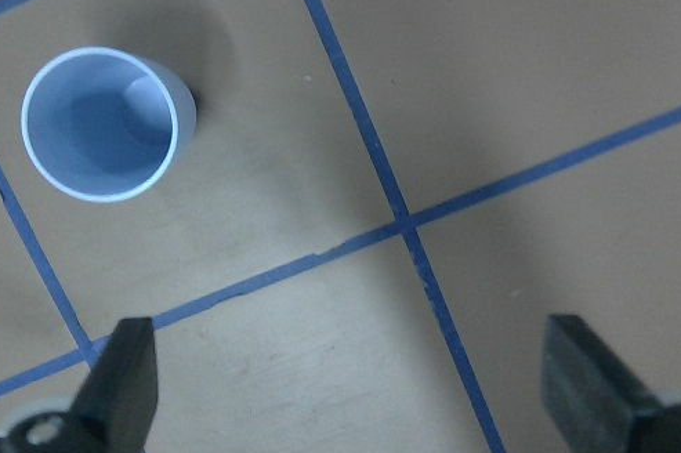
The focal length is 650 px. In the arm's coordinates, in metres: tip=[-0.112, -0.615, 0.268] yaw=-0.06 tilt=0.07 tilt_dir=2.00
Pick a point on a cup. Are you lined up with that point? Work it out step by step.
Cup: at (107, 115)
Where the gripper would land: (342, 175)
Offset right in the picture ~ -0.148 m
Offset up in the picture ~ 0.041 m
Picture right, in the arm's axes = (cos(yaw), sin(yaw)) = (cos(-0.06), sin(-0.06)) = (0.998, -0.060)
Picture up, in the arm's axes = (-sin(yaw), cos(yaw)) = (0.060, 0.998)
Move = offset right * picture right + offset up * picture up = -0.148 * (0.998, -0.060) + 0.041 * (0.060, 0.998) = (-0.145, 0.050) m
Goal = tip + move = (-0.112, -0.615) + (-0.145, 0.050) = (-0.257, -0.565) m
Length of the move = sqrt((-0.145)**2 + 0.050**2) = 0.153 m
Lined up (within 0.02 m)? 0.153 >= 0.02, so no
